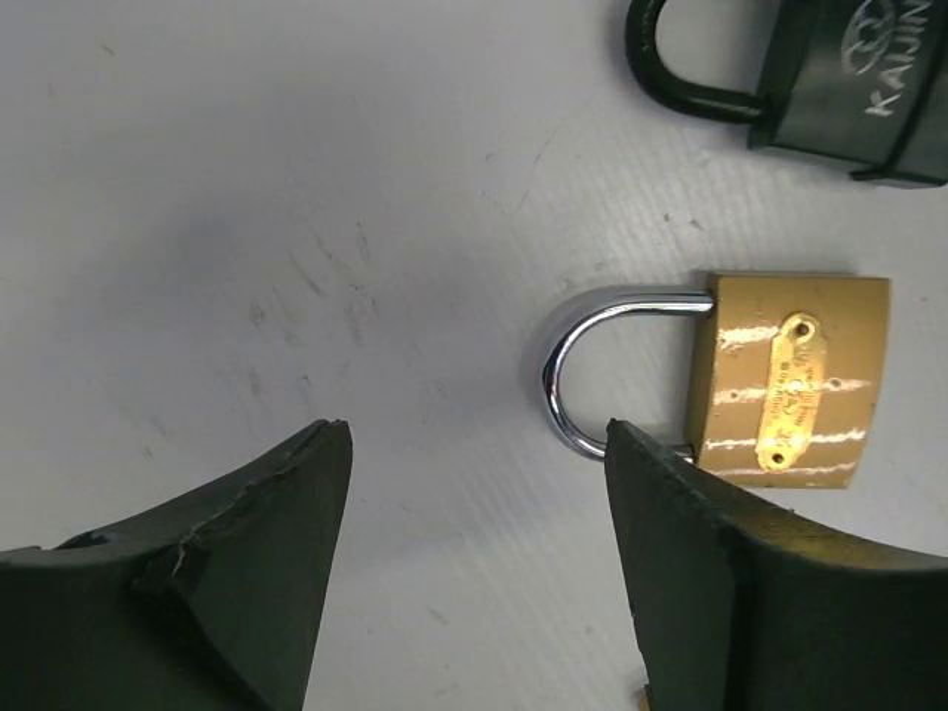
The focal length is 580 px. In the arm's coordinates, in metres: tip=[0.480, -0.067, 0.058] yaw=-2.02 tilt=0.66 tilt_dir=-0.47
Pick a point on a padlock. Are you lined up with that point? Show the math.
Padlock: pixel (850, 95)
Going straight down, the gripper lands at: (474, 392)
Offset right in the image: about 0.091 m
Offset up in the image: about 0.083 m
Image right, in the arm's axes = (cos(yaw), sin(yaw)) = (cos(-2.02), sin(-2.02)) = (-0.434, -0.901)
Image up, in the arm's axes = (-sin(yaw), cos(yaw)) = (0.901, -0.434)
Move = offset right * image right + offset up * image up = 0.091 * (-0.434, -0.901) + 0.083 * (0.901, -0.434) = (0.035, -0.118) m
Target = tip + move = (0.480, -0.067) + (0.035, -0.118) = (0.515, -0.185) m
Length of the move = sqrt(0.035^2 + (-0.118)^2) = 0.123 m
Lined up (within 0.02 m)? 0.123 >= 0.02, so no
